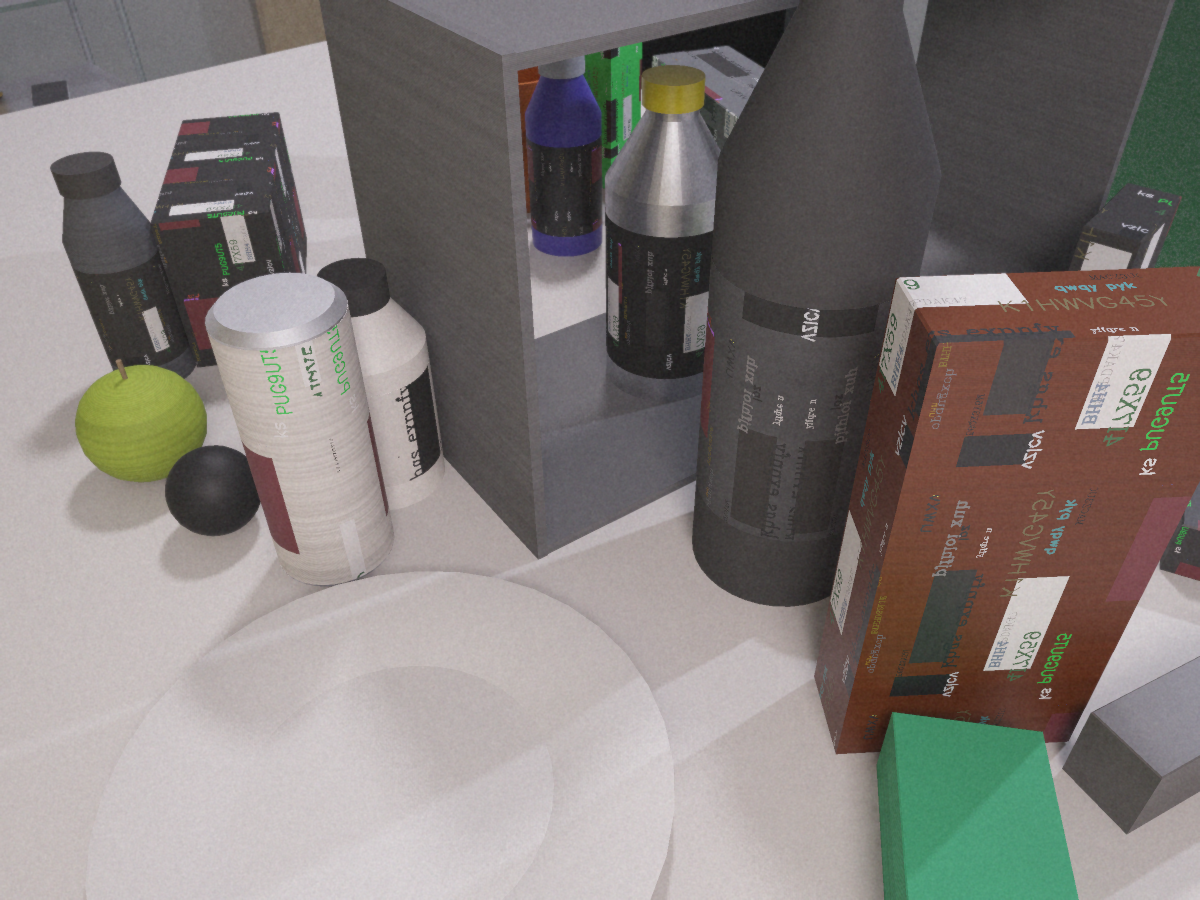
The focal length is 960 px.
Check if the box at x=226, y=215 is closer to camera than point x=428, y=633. no
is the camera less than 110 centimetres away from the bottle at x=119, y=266 yes
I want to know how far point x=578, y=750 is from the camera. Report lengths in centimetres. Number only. 35.9
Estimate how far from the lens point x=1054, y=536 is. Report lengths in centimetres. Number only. 29.6
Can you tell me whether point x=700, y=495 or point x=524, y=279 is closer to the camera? point x=524, y=279
